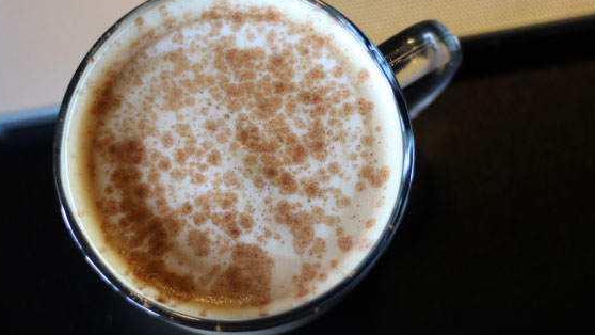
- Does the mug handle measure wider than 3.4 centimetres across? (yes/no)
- No
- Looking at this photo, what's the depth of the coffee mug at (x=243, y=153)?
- 20.0 centimetres
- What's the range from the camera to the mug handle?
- 21.3 centimetres
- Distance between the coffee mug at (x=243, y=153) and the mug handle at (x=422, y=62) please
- 5.3 centimetres
